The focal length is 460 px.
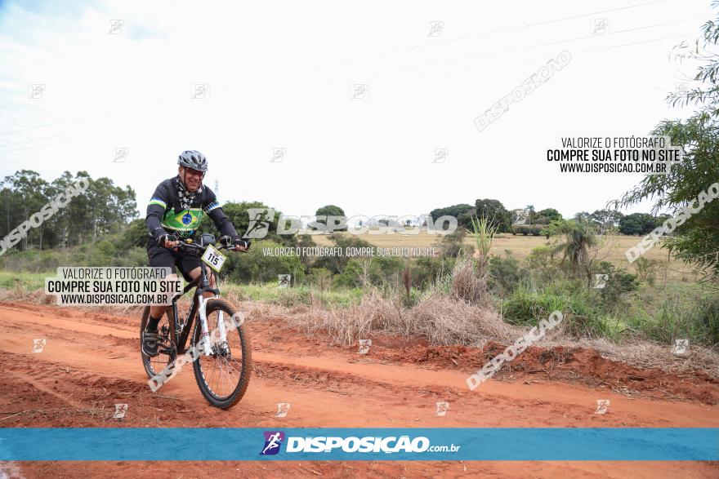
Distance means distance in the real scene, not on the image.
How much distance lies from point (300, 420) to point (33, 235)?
4718 centimetres

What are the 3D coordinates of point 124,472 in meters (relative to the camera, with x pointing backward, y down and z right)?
(-3.19, 1.60, -1.61)

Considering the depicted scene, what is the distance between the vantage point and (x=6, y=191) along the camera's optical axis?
38344 mm

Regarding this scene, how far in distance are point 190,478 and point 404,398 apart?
2.39 metres

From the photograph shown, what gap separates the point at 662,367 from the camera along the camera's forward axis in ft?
18.8

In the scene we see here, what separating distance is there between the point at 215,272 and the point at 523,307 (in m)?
5.46

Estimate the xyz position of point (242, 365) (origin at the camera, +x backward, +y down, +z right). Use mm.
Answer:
(-4301, 1166, -1087)

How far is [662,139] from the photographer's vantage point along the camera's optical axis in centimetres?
712

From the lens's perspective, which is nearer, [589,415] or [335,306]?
[589,415]

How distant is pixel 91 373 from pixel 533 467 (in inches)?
200

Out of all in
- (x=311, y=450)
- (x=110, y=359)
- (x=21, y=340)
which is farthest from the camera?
(x=21, y=340)

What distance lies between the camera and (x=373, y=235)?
22.9 m

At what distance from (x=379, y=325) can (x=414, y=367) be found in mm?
1830

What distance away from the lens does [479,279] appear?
8.18 metres

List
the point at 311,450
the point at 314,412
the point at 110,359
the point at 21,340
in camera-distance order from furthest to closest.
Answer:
1. the point at 21,340
2. the point at 110,359
3. the point at 314,412
4. the point at 311,450

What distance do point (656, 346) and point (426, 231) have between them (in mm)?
12297

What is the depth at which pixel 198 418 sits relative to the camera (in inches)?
165

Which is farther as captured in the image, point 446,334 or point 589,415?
point 446,334

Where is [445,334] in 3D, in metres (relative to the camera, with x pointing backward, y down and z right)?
(-7.32, 1.51, 1.36)

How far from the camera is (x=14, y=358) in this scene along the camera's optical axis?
6.43 meters

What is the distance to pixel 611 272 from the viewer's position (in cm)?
1275

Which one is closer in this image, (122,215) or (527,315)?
(527,315)

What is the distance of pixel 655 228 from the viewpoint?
25.7 feet
